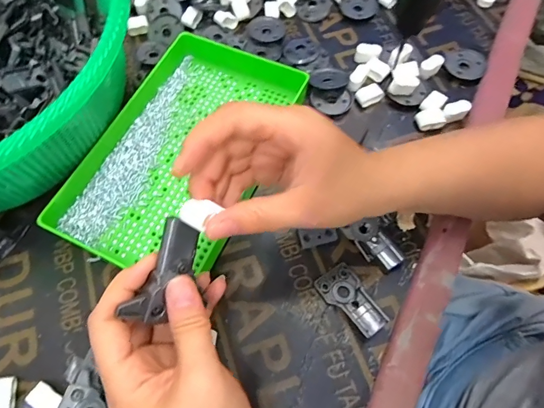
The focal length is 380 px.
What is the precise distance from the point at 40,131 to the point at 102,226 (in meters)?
0.108

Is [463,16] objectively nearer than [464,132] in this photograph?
No

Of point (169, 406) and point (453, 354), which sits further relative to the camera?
point (453, 354)

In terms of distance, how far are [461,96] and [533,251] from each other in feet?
1.169

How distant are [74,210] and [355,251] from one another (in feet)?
0.835

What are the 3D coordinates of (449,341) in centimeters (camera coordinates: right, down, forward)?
(19.9, 15.4, 44.4)

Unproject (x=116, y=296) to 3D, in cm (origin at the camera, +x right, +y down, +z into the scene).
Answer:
(-8.3, 4.9, 19.7)

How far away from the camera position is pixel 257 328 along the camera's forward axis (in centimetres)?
31.2

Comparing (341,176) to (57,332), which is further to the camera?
(57,332)

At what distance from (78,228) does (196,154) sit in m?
0.190

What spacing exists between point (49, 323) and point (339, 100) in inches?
13.75

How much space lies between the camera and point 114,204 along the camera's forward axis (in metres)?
0.340

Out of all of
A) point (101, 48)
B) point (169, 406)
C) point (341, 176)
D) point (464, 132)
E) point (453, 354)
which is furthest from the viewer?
point (453, 354)

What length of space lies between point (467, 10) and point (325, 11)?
170 millimetres

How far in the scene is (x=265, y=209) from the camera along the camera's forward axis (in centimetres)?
20.6

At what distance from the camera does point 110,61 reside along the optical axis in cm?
28.5

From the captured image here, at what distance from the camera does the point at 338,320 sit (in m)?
0.319

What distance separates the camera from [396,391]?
0.288 m

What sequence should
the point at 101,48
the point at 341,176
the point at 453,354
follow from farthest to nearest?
the point at 453,354 > the point at 101,48 > the point at 341,176

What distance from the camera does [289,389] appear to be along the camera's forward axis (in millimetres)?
295

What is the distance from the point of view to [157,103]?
0.386 m

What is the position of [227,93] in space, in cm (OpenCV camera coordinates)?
(-4.8, -11.7, 40.1)

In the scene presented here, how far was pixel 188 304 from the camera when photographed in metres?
0.204
